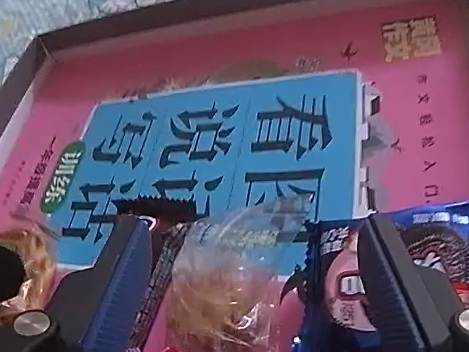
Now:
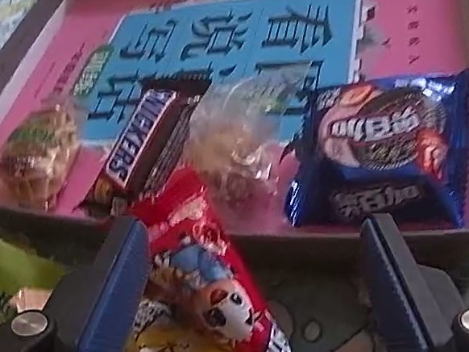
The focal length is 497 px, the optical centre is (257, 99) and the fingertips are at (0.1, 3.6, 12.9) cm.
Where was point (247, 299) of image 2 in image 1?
out of view
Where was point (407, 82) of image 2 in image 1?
[427, 217]
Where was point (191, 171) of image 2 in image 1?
[177, 349]
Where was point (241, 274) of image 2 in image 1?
out of view
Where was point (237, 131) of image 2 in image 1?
[228, 289]
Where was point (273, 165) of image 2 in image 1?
[273, 316]
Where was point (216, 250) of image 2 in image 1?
out of view
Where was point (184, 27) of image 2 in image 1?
[162, 123]
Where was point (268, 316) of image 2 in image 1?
out of view
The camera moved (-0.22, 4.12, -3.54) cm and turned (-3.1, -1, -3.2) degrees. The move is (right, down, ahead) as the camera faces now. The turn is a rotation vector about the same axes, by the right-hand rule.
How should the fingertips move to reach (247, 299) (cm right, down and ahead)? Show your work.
In image 1: out of view, so can't triangulate
Estimated depth ~ 14.6 cm
Right of the camera ~ -0.3 cm
Down from the camera ~ 6.2 cm
Offset = (right, down, depth) - fingertips = (-0.3, 6.2, 14.6) - (0.1, 3.6, 12.9) = (-0.4, 2.6, 1.7) cm
Would the fingertips close on that exact spot? no
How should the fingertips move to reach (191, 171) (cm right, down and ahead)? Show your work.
In image 1: (177, 349)
Lens distortion: too large to triangulate
Estimated depth ~ 16.9 cm
Right of the camera = (x - centre x) * depth / focal length = (191 - 257) * 16.9 / 497 = -2.2 cm
Down from the camera = (y - centre y) * depth / focal length = (171 - 99) * 16.9 / 497 = 2.4 cm
Offset = (right, down, depth) - fingertips = (-2.2, 2.4, 16.9) - (0.1, 3.6, 12.9) = (-2.3, -1.2, 4.0) cm
Would the fingertips close on that exact spot? no
